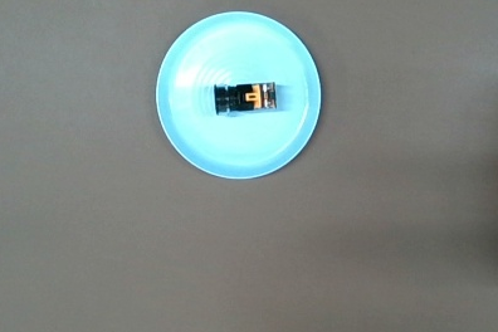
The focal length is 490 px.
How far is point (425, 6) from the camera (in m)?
0.55
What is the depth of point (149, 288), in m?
0.61
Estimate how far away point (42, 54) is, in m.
0.57
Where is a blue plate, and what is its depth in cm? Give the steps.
Position in the image: (230, 48)
Edge pixels: (238, 11), (238, 177)
Size in pixels = 177 - 11 = 166 px
Physical size ≈ 18.7 cm
Depth = focal length · physical size / size in pixels = 490 · 18.7 / 166 = 55.2 cm
